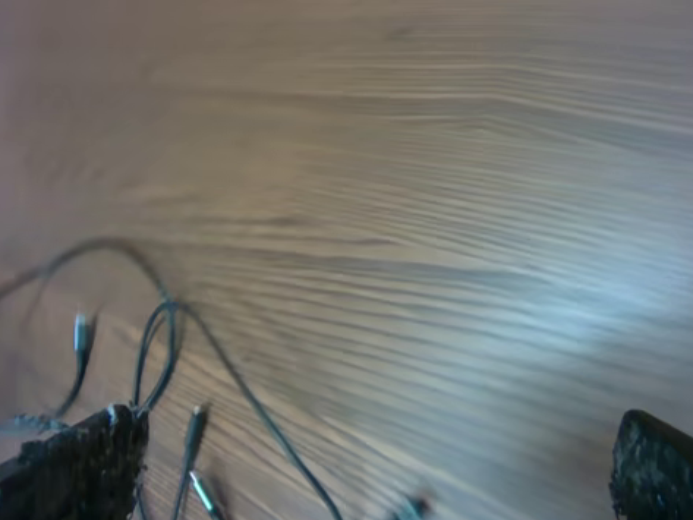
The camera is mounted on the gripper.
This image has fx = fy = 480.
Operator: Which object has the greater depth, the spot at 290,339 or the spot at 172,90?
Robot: the spot at 172,90
